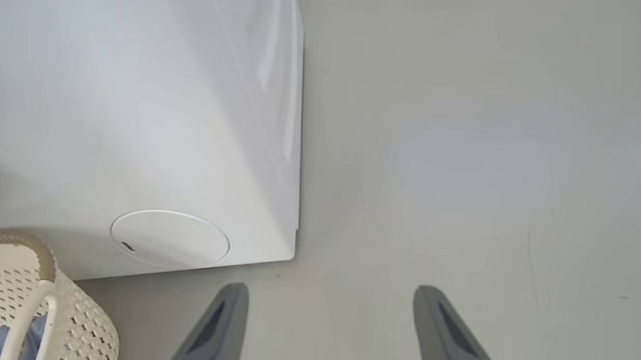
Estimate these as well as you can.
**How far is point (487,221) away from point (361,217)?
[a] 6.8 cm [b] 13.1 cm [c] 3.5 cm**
b

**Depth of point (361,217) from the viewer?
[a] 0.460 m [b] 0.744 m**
a

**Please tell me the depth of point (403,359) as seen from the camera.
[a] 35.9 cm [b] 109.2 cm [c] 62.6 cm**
a

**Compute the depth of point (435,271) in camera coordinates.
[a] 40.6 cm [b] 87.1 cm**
a

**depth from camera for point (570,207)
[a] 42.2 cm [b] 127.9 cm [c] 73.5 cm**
a

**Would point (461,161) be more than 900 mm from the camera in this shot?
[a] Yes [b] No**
b

